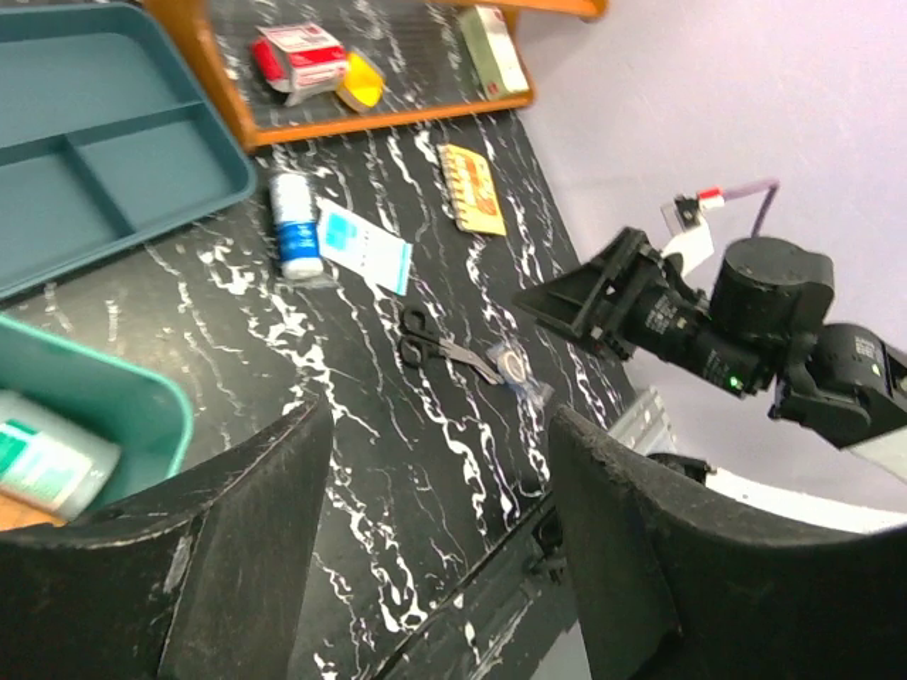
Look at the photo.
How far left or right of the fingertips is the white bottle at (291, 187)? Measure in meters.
0.12m to the left
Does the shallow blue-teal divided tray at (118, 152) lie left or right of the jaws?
left
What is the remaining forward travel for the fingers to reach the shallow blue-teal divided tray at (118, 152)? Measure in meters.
0.27m
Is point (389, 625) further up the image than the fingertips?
no
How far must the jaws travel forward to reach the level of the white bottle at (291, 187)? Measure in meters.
0.31m
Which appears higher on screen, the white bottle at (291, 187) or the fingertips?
the white bottle at (291, 187)
